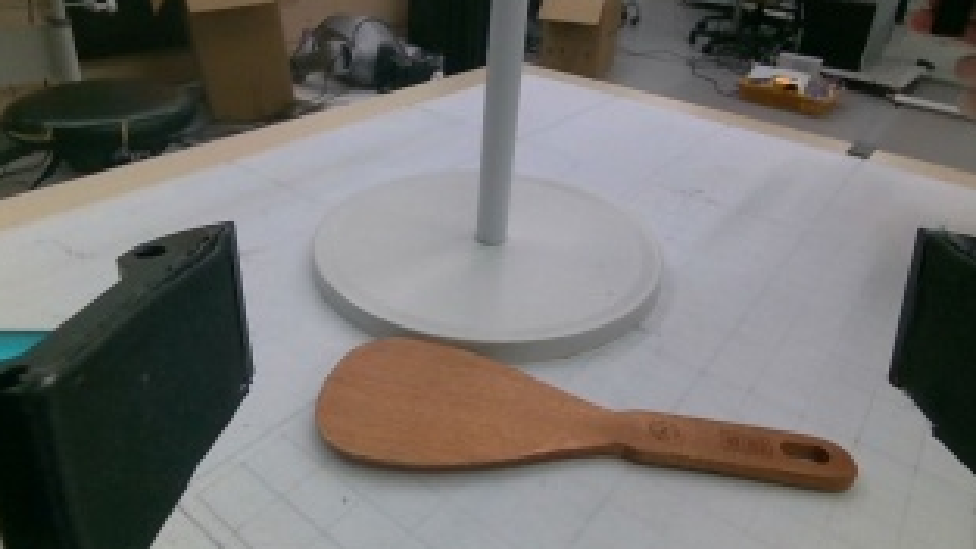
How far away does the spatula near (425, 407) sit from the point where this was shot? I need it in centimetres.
approximately 28.4 cm
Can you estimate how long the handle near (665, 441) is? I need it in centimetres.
approximately 9.5 cm
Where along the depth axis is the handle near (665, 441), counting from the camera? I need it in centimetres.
approximately 27.4 cm
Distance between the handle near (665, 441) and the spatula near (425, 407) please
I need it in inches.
approximately 3.9 in
